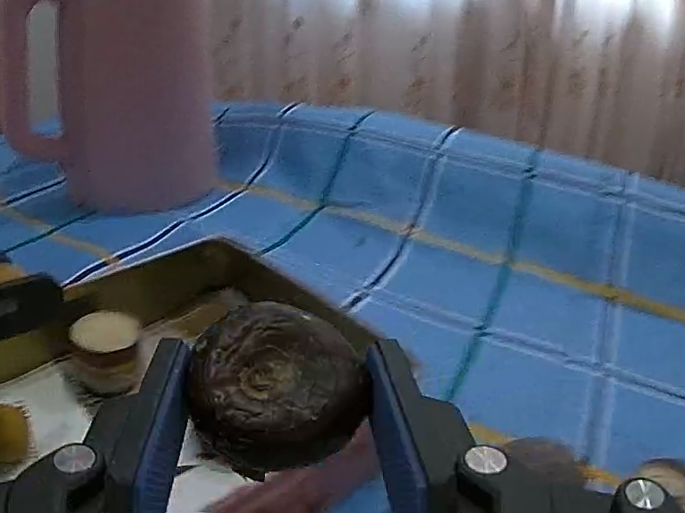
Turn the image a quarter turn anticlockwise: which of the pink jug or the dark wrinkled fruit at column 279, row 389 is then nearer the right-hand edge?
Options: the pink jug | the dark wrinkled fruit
the dark wrinkled fruit

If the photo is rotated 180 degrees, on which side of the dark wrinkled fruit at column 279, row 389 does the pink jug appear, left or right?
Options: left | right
right

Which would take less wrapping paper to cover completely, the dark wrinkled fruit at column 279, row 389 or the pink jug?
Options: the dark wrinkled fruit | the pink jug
the dark wrinkled fruit

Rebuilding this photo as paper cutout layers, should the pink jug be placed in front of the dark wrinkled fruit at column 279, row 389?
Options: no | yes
no

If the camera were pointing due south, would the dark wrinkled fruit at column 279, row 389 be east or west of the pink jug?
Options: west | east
west

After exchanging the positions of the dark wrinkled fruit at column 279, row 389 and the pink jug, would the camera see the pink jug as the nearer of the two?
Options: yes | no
yes

